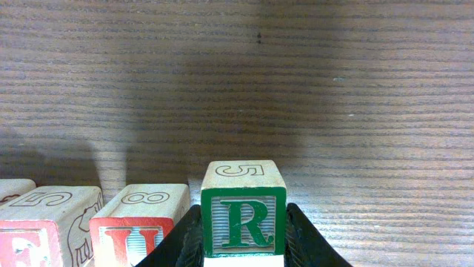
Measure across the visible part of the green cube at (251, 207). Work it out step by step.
Actual size ≈ 2.8 cm
Edge pixels: (201, 209), (285, 207)
Size in the image = √((285 - 201)² + (209 - 207)²) = 84 px
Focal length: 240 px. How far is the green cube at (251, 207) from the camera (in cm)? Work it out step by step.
Depth = focal length · actual size / size in the image = 240 · 2.8 / 84 = 8.0 cm
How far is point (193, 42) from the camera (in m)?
0.102
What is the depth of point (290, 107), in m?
0.108
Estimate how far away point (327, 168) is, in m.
0.114
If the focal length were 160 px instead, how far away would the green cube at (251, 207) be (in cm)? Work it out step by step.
Depth = focal length · actual size / size in the image = 160 · 2.8 / 84 = 5.3 cm
